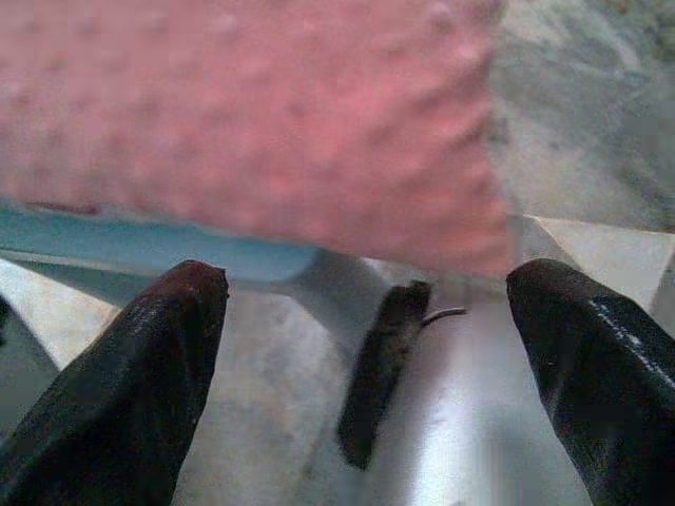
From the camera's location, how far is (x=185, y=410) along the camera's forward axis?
76 mm

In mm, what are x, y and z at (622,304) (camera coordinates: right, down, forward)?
(46, 9, 71)

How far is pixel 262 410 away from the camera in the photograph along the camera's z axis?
1.675 ft

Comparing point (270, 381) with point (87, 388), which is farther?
point (270, 381)

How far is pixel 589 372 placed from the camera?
0.071m

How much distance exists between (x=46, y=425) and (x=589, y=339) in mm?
80

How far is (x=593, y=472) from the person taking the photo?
2.82 inches

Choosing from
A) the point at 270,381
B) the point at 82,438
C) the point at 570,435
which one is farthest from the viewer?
the point at 270,381

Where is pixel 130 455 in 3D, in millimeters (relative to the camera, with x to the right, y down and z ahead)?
(-30, 29, 60)

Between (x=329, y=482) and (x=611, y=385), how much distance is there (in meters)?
0.477

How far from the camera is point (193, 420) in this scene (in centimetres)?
8.0

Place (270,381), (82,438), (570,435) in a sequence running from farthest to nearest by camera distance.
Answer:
(270,381) → (570,435) → (82,438)

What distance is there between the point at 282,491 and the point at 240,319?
204 millimetres

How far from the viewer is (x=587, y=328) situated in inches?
2.79

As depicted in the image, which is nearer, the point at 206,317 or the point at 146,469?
the point at 146,469

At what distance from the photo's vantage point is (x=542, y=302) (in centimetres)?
8.6

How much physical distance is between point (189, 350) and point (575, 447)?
0.072 meters

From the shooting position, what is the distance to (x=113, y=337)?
66mm

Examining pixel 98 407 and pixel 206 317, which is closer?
pixel 98 407

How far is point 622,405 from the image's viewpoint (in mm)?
64

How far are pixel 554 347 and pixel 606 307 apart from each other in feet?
0.049

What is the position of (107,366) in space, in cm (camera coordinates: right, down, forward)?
(-3.3, 1.6, 6.1)
